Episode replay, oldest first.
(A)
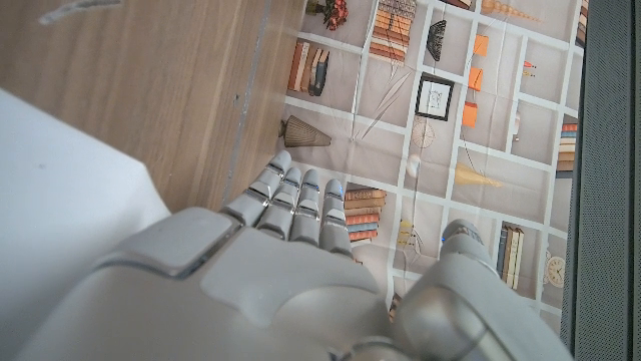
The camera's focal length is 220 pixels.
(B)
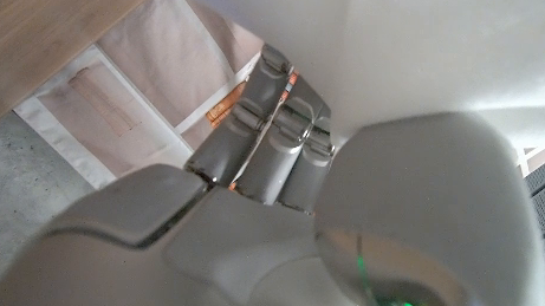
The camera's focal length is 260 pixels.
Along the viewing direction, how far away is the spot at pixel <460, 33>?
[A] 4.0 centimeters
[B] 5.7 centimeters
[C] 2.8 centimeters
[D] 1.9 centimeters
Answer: B
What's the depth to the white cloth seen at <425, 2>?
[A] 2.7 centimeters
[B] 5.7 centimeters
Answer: B
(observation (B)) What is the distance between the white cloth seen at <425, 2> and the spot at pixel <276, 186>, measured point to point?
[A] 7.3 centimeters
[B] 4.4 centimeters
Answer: A
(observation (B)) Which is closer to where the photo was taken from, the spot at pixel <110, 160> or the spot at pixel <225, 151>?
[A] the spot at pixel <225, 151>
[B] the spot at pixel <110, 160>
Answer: A
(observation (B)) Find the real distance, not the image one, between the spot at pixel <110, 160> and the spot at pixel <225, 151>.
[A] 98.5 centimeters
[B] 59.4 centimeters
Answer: B
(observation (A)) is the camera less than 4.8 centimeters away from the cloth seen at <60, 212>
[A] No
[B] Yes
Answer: A
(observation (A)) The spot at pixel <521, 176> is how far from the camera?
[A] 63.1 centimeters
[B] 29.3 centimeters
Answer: A
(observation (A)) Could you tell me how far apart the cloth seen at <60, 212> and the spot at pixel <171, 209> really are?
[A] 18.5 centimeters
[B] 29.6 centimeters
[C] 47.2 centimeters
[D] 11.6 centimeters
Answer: D
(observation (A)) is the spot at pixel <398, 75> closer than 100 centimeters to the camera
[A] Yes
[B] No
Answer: A
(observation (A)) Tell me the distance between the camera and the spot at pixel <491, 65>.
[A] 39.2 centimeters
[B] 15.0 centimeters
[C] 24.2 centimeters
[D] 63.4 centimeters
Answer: D
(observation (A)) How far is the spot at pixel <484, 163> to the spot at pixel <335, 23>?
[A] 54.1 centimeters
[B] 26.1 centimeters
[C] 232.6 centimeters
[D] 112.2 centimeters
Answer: A
